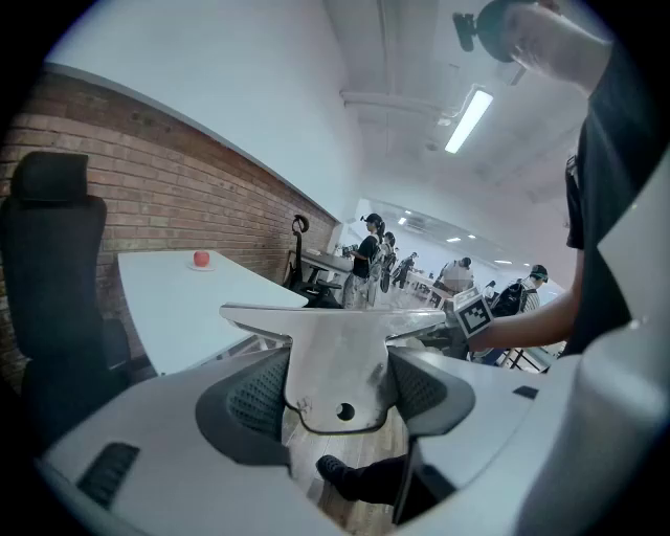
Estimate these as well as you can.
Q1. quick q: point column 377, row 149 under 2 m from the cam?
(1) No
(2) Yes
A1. (1) No

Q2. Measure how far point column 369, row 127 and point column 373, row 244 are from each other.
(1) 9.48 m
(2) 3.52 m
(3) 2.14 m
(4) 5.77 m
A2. (3) 2.14 m

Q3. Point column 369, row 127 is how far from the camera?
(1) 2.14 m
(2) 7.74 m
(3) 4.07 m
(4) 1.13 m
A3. (1) 2.14 m

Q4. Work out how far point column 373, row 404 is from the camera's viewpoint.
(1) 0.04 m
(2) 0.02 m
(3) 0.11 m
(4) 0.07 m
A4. (4) 0.07 m

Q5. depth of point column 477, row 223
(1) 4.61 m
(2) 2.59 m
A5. (2) 2.59 m

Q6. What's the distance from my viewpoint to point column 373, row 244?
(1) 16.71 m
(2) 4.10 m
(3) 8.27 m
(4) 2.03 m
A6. (4) 2.03 m

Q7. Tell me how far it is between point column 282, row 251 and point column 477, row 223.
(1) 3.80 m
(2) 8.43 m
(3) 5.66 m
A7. (1) 3.80 m

